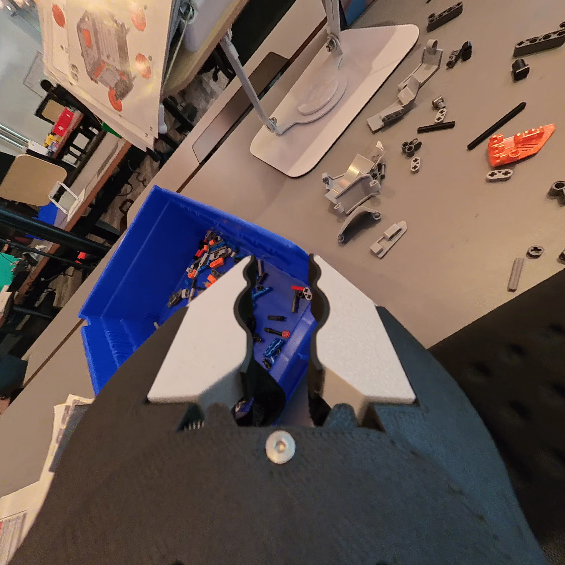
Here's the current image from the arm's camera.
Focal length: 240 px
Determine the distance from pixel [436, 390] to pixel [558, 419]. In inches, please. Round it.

Roughly 5 inches.

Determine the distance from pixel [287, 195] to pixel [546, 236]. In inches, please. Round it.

Roughly 10 inches.

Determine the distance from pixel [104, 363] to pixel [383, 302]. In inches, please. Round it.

Roughly 12 inches.

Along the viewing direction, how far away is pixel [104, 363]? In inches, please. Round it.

Roughly 10 inches.

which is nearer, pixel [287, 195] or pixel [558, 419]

Pixel [558, 419].

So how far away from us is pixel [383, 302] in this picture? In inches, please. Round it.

Roughly 8 inches.

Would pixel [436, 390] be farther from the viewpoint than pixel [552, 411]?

No.

